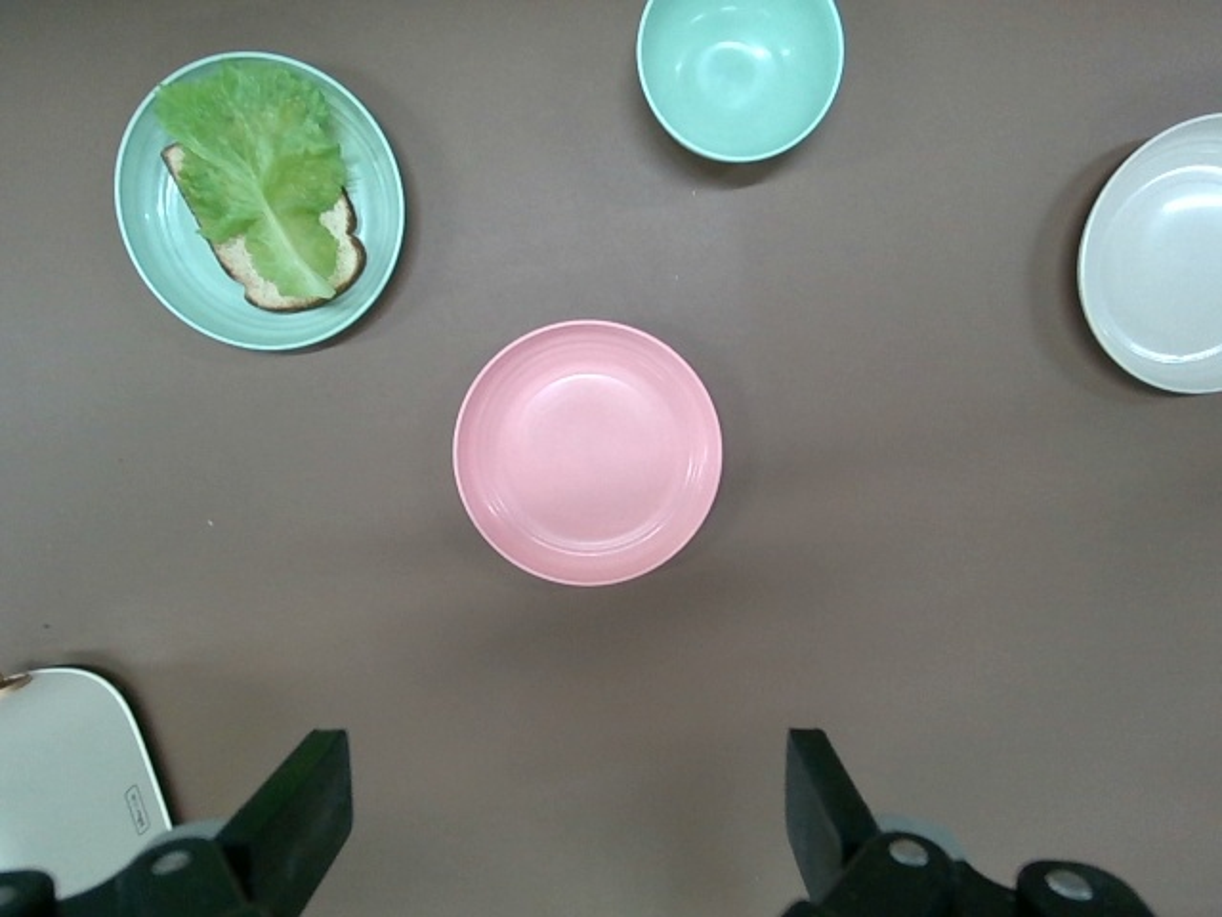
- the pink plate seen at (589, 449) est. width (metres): 0.198
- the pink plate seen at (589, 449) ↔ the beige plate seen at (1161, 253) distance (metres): 0.450
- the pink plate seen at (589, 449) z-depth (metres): 0.565
